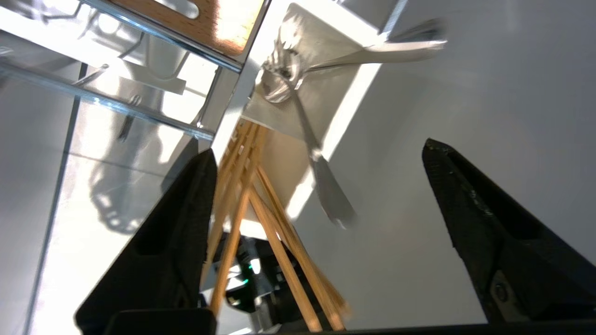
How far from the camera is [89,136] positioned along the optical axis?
689mm

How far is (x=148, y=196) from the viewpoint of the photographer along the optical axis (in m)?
0.792

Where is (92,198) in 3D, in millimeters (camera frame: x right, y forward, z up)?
(-511, 749, -70)

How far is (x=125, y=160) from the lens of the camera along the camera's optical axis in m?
0.737

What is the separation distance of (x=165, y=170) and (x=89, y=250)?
30.6cm

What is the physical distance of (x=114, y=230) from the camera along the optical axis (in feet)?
2.625

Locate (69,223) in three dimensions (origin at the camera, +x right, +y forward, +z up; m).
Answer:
(-0.573, 0.755, -0.135)

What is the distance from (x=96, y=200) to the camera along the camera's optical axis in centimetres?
75.5

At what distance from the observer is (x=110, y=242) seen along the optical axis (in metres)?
0.811

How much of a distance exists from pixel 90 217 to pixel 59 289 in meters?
0.246

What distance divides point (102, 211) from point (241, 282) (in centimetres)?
40.4

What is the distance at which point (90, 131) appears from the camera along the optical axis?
68.5 cm

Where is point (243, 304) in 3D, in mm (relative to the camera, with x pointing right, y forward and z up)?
(-127, 716, -322)

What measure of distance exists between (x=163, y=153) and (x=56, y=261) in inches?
16.09

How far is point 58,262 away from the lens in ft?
2.584

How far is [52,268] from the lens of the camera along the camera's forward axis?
2.586ft
